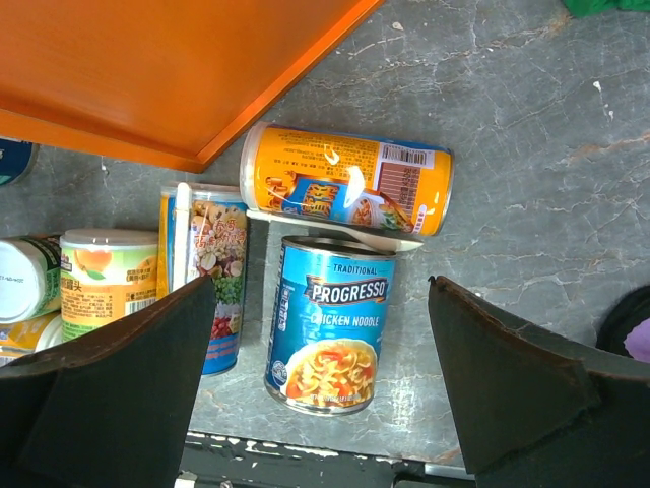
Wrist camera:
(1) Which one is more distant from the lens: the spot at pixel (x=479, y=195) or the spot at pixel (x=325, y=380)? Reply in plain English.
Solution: Of the spot at pixel (x=479, y=195) and the spot at pixel (x=325, y=380), the more remote from the camera is the spot at pixel (x=479, y=195).
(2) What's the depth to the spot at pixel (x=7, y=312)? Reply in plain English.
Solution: In this image, the depth of the spot at pixel (x=7, y=312) is roughly 29.7 cm.
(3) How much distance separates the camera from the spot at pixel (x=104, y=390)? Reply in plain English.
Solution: The camera sees the spot at pixel (x=104, y=390) at a depth of 7.7 cm.
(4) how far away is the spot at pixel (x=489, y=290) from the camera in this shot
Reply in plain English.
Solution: The camera depth at the spot at pixel (x=489, y=290) is 32.5 cm.
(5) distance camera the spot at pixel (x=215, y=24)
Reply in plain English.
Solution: The distance between the lens and the spot at pixel (x=215, y=24) is 20.0 cm.
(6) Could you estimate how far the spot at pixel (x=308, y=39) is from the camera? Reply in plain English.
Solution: The range from the camera to the spot at pixel (x=308, y=39) is 29.2 cm.
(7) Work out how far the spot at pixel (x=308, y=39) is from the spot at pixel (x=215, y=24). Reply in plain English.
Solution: The actual distance between the spot at pixel (x=308, y=39) and the spot at pixel (x=215, y=24) is close to 10.9 cm.
